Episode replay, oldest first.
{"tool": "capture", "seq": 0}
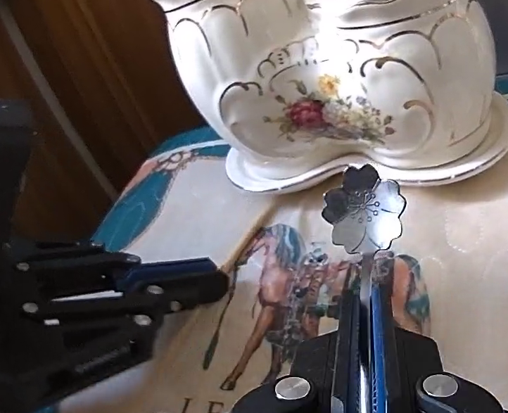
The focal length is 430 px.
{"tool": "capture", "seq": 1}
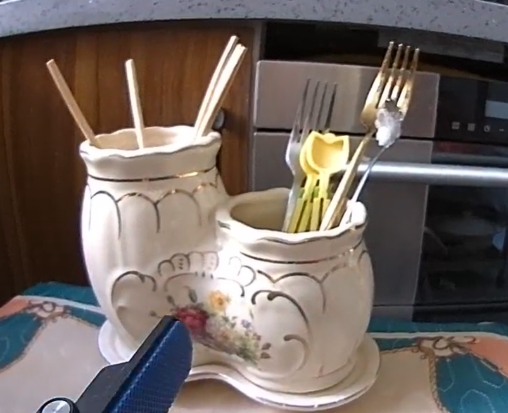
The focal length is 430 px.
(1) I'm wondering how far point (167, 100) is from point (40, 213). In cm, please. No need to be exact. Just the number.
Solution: 23
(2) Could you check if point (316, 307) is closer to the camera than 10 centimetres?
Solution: no
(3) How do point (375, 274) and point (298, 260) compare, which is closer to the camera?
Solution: point (298, 260)
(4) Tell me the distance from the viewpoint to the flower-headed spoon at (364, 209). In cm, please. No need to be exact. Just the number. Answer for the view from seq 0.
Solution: 13
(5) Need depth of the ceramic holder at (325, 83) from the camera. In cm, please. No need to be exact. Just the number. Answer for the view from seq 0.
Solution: 20
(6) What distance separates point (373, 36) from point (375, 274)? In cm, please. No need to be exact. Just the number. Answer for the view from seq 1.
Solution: 31
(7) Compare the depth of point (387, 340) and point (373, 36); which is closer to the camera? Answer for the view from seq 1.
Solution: point (387, 340)
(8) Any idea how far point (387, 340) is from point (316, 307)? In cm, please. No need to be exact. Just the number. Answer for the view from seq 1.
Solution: 13
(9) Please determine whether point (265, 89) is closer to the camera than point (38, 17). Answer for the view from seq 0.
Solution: yes
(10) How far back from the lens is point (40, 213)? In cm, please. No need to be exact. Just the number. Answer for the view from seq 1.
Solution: 52
